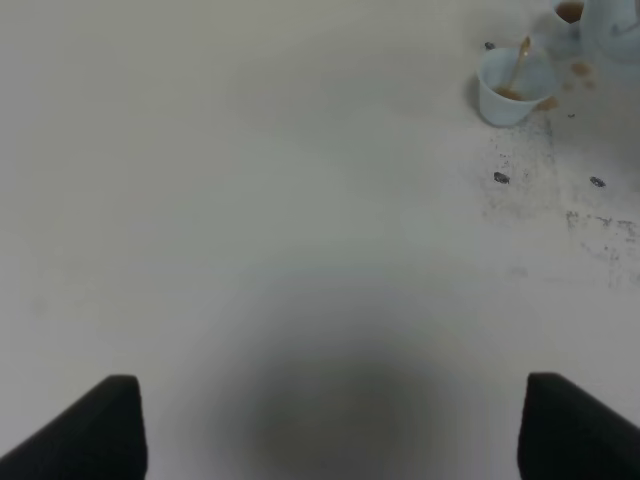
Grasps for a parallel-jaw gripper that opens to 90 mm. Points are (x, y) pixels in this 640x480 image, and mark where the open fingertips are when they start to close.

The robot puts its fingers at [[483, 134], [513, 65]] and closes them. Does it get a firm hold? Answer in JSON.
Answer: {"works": true}

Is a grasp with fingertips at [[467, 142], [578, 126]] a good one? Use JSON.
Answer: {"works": false, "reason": "slips"}

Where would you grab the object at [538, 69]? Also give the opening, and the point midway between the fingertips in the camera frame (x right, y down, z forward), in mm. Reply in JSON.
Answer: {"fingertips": [[455, 84], [555, 120]], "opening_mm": 79, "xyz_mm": [136, -108, 465]}

